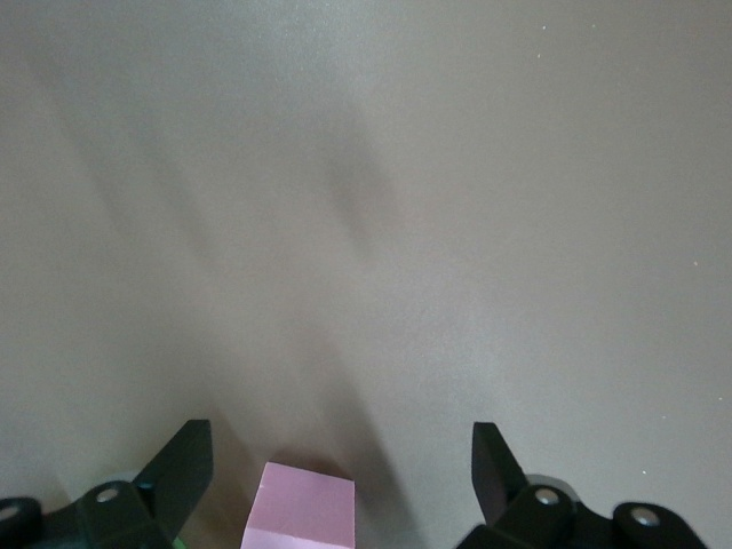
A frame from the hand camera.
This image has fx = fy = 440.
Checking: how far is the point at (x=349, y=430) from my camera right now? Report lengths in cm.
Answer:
29.6
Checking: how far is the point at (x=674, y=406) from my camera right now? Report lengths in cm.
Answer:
30.1
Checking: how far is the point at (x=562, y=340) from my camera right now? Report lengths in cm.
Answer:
28.7
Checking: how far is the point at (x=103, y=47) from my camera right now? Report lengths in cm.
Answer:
24.2
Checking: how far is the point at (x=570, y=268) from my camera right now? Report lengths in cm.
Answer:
27.8
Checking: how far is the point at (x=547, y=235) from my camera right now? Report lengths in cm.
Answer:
27.3
